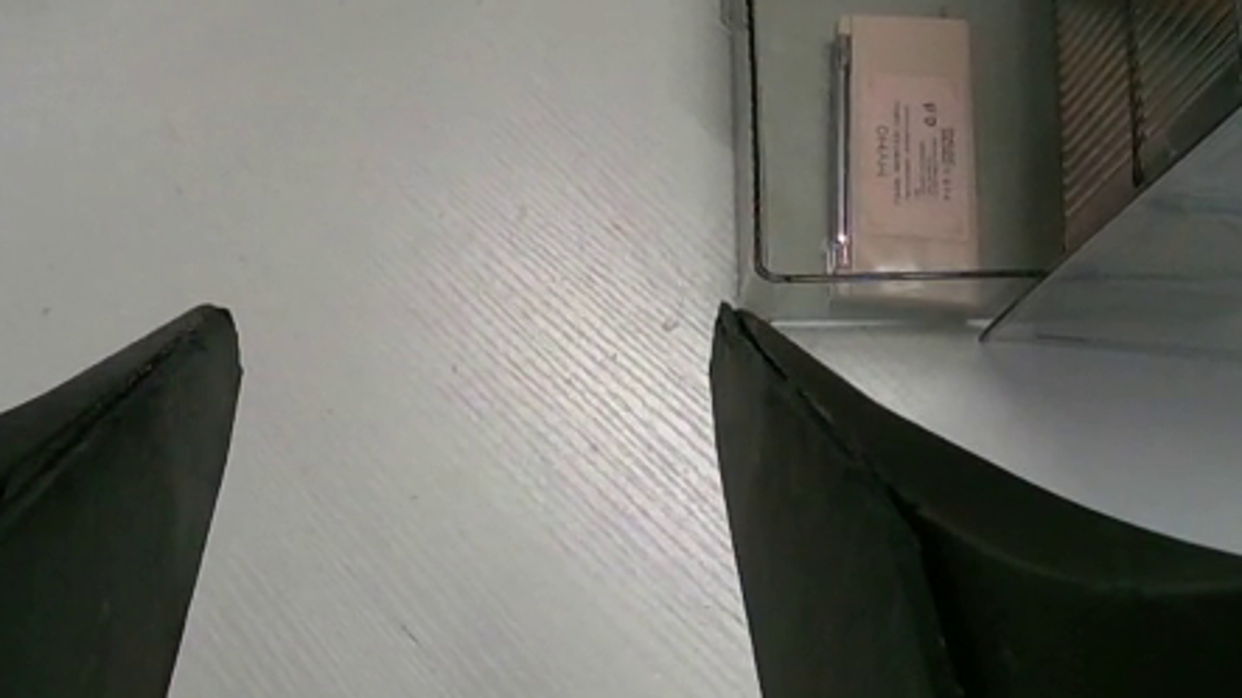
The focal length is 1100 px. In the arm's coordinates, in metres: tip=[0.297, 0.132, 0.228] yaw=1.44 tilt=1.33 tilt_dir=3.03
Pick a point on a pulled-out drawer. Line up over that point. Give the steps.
Pulled-out drawer: at (887, 278)
Going straight down, the gripper lands at: (542, 560)
Offset right in the image ≈ 0.109 m
Offset up in the image ≈ 0.082 m
Image right, in the arm's axes = (cos(yaw), sin(yaw)) = (cos(1.44), sin(1.44)) = (0.130, 0.991)
Image up, in the arm's axes = (-sin(yaw), cos(yaw)) = (-0.991, 0.130)
Move = offset right * image right + offset up * image up = 0.109 * (0.130, 0.991) + 0.082 * (-0.991, 0.130) = (-0.067, 0.119) m
Target = tip + move = (0.297, 0.132) + (-0.067, 0.119) = (0.230, 0.251) m
Distance to move = sqrt((-0.067)^2 + 0.119^2) = 0.137 m
Lined up to begin with (within 0.02 m)? 0.137 >= 0.02, so no
